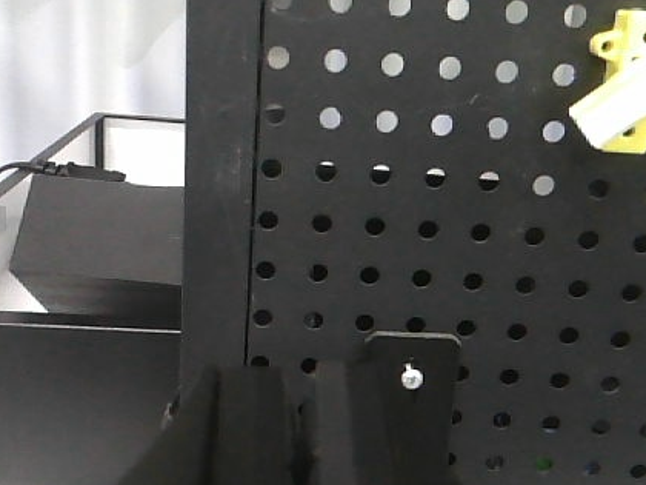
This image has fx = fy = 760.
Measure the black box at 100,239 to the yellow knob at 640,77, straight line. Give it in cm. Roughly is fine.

My estimate is 19 cm.

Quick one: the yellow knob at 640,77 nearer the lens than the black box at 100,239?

Yes

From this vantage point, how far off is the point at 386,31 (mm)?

I'd say 207 mm.

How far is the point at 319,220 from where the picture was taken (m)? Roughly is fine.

0.23 m.

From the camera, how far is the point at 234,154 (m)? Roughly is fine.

That's 0.22 m.

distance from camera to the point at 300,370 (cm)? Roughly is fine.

About 24 cm from the camera.

